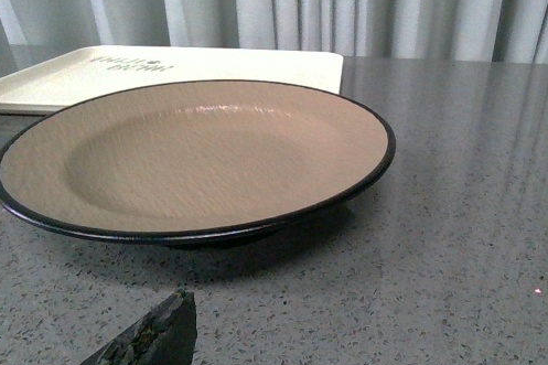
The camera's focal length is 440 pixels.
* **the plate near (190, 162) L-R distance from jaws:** Left by 100 millimetres.
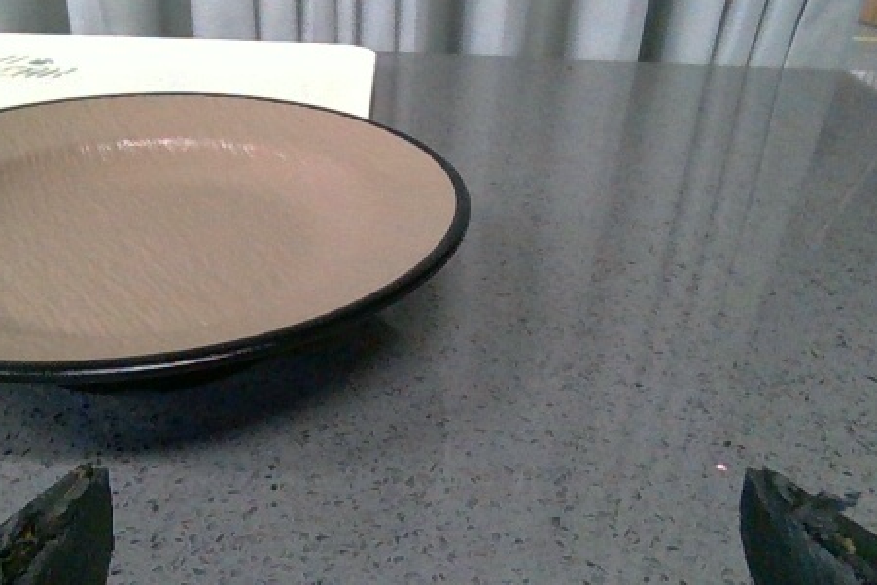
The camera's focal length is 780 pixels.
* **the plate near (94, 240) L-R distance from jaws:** Left by 103 millimetres.
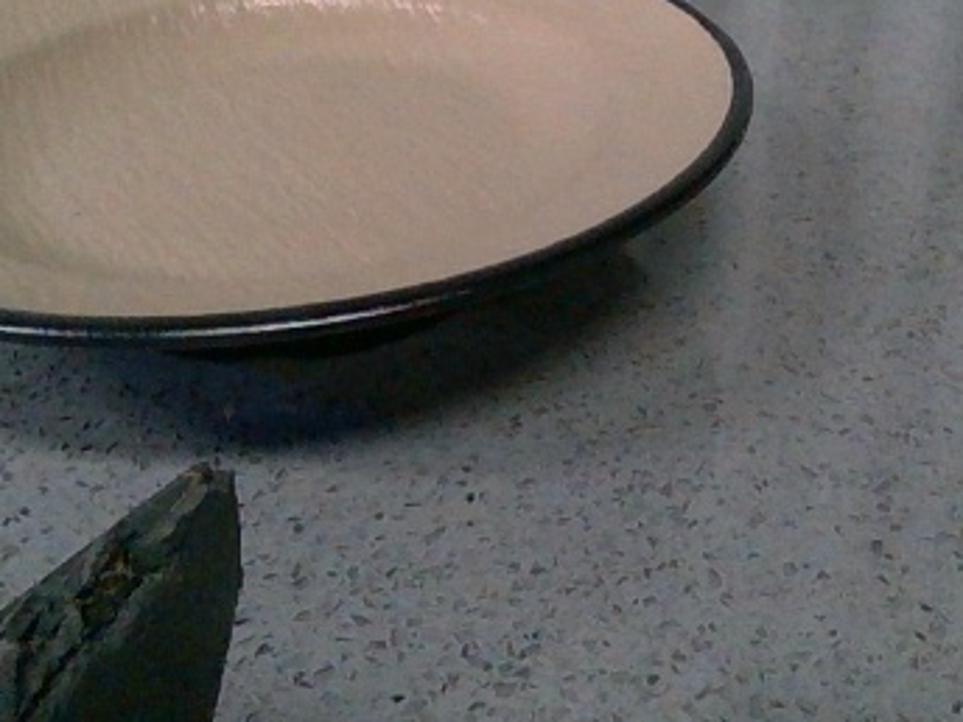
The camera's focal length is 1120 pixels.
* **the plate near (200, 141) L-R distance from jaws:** Left by 106 millimetres.
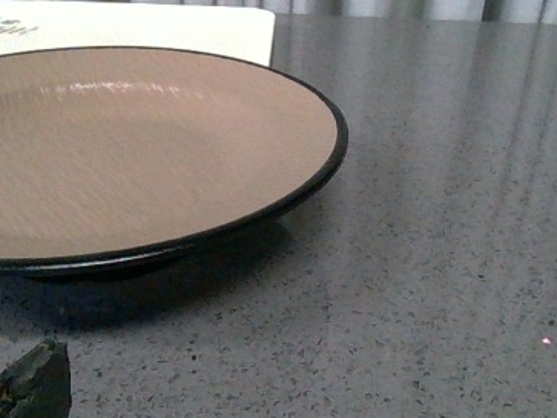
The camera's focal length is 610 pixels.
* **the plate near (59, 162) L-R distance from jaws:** Left by 102 millimetres.
